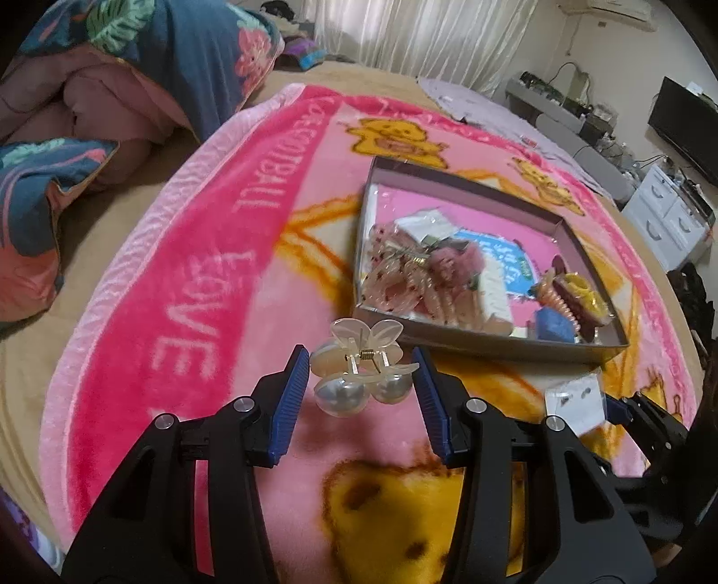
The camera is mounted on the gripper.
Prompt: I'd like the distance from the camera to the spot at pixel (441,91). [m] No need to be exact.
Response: 0.99 m.

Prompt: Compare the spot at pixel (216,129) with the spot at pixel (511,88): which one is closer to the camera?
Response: The spot at pixel (216,129).

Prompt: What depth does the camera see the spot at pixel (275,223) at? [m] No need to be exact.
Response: 0.25 m.

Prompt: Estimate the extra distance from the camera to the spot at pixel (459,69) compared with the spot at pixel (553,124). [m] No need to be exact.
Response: 0.36 m.

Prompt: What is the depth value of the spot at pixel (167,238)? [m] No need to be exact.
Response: 0.22 m.

